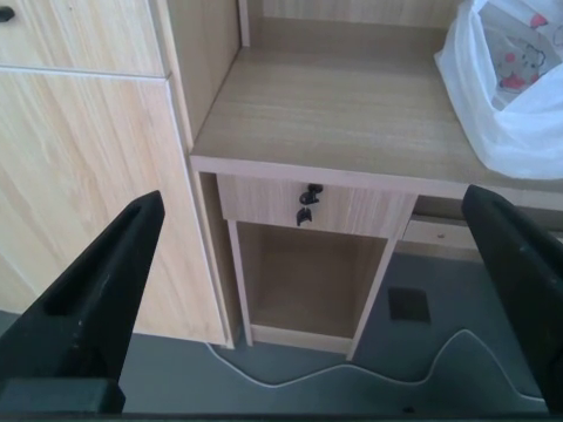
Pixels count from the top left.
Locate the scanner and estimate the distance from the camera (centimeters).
Not in this picture
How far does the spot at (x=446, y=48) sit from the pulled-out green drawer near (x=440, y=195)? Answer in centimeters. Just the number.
No pulled-out green drawer in this image
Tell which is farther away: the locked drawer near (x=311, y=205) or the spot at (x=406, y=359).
spot at (x=406, y=359)
